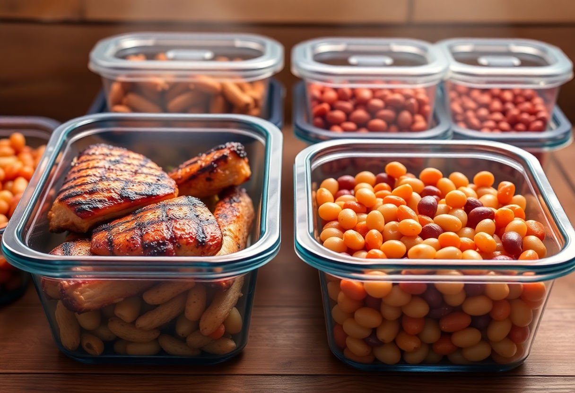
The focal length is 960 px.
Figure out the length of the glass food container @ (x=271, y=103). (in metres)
approx. 0.163 m
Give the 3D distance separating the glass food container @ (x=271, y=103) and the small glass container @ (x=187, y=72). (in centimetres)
approx. 8.1 cm
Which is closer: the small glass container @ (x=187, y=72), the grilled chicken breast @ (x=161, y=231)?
the grilled chicken breast
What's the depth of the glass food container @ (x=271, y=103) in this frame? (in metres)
approx. 0.820 m
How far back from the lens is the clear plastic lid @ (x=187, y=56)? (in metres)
approx. 0.821 m
